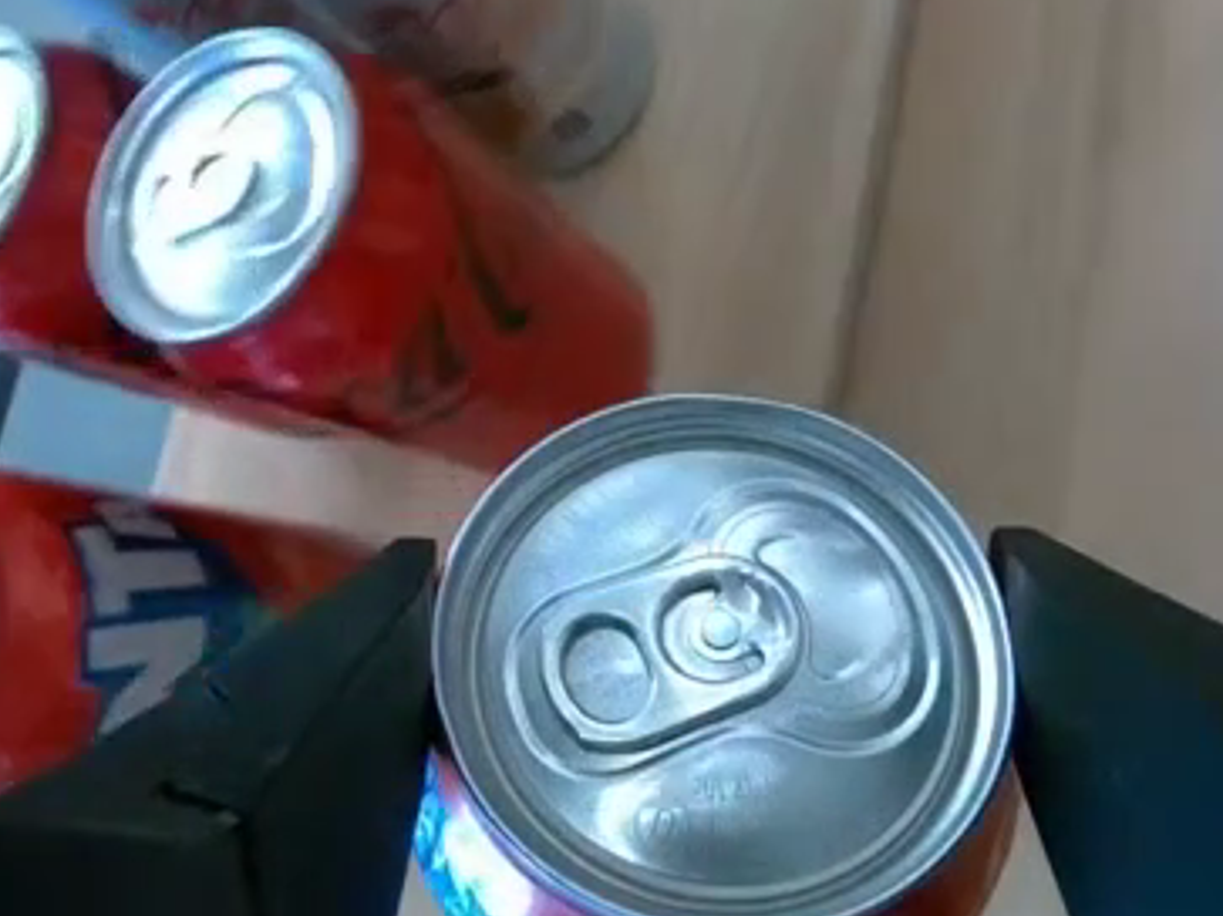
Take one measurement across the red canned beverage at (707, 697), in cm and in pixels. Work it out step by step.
Actual span: about 4.8 cm
Edge pixels: (439, 697), (1012, 697)
Span in pixels = 1012 - 439 = 573 px
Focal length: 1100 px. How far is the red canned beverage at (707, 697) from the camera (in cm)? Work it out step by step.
Depth = focal length * actual span / span in pixels = 1100 * 4.8 / 573 = 9.2 cm
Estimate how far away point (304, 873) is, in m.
0.071
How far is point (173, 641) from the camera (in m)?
0.213
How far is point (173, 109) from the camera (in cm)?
18.9
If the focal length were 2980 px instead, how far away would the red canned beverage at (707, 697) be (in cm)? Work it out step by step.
Depth = focal length * actual span / span in pixels = 2980 * 4.8 / 573 = 25.0 cm
